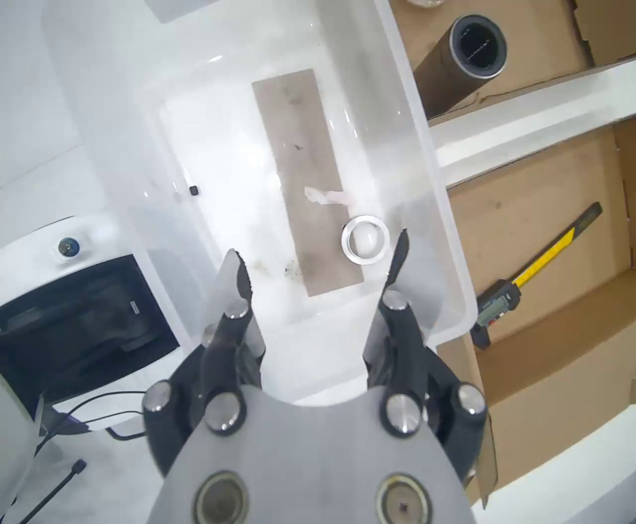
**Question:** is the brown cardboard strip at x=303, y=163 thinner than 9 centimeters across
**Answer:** Yes

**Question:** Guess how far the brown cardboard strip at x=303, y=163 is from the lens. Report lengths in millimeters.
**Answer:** 231 millimeters

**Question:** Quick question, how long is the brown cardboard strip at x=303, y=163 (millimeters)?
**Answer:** 215 millimeters

